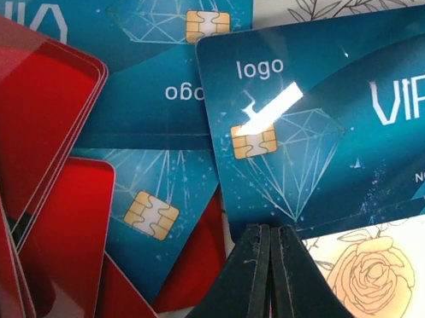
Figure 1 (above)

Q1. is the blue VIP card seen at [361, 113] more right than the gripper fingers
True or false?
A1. True.

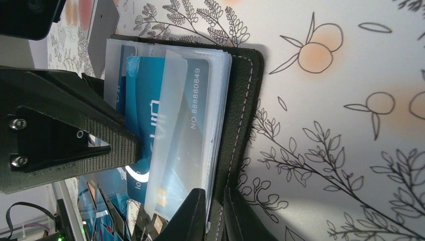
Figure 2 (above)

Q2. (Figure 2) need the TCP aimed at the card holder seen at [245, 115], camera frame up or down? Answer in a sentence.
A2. Go up.

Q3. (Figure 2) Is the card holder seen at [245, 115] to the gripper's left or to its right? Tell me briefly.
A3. Confirmed: right.

